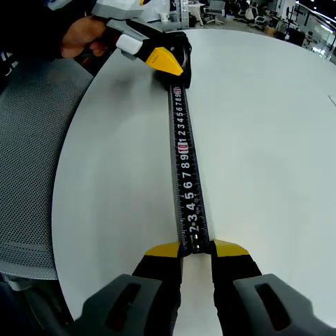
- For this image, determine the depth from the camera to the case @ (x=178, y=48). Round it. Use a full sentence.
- From the viewpoint of this photo, the case @ (x=178, y=48) is 16 cm away.
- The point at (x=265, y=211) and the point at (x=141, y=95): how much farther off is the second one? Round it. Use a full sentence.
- The range offset of the point at (x=141, y=95) beyond the point at (x=265, y=211) is 10 cm.
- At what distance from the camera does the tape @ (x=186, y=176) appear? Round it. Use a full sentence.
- The estimated depth of the tape @ (x=186, y=176) from the camera is 13 cm.
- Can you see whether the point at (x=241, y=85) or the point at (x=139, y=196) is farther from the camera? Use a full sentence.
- When the point at (x=241, y=85) and the point at (x=139, y=196) are compared by camera distance, the farther is the point at (x=241, y=85).
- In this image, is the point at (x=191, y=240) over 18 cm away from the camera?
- no
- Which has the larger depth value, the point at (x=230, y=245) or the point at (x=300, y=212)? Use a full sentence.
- Looking at the point at (x=230, y=245) and the point at (x=300, y=212), the one further back is the point at (x=300, y=212).
